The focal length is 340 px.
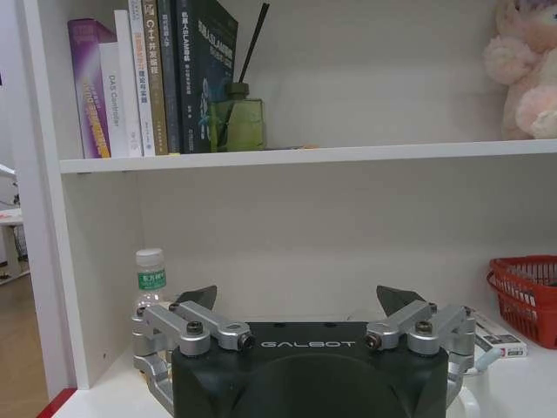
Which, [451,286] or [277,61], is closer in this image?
[277,61]

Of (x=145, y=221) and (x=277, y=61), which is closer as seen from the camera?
(x=277, y=61)

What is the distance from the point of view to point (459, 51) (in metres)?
0.660

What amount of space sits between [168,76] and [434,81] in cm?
50.0

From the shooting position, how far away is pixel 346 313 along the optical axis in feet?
2.425

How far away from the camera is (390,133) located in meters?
0.686

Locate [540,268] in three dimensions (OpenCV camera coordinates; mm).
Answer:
(539, 113, 706)

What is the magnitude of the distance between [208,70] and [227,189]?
0.790 ft

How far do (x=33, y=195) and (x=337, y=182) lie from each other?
2.115ft

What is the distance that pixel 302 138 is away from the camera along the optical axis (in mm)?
692

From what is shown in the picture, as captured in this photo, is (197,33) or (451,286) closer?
(197,33)

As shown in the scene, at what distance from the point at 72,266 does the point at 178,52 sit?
34.6 cm

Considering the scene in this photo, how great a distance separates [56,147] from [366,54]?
1.839 ft

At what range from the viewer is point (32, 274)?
75.1 centimetres

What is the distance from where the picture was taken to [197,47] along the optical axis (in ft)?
1.685

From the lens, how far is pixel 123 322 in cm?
63.4

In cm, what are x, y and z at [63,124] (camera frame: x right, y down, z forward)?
(-30.7, -12.6, 48.1)

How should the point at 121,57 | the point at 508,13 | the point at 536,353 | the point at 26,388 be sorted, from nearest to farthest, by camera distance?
the point at 121,57
the point at 536,353
the point at 508,13
the point at 26,388

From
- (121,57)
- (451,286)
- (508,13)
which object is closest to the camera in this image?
(121,57)

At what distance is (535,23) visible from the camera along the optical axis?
0.574 metres

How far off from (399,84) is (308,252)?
38.1cm

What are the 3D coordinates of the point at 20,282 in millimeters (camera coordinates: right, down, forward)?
(-2629, 694, 3444)

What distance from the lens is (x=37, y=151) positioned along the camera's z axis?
713 mm
